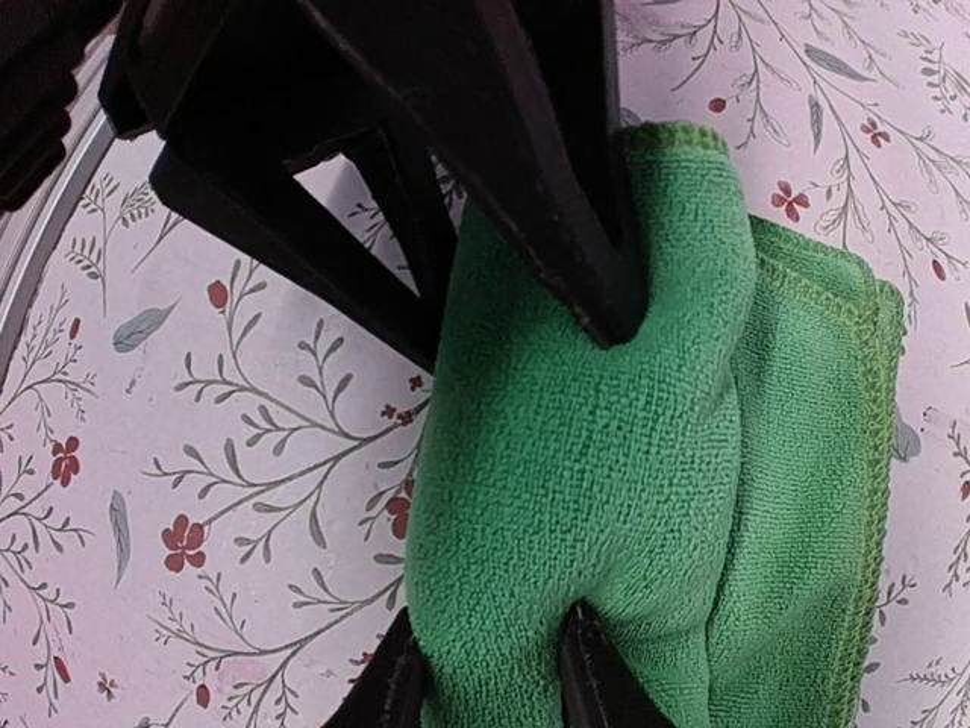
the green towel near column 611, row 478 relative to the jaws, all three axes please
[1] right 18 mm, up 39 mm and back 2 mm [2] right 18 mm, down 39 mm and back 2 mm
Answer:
[1]
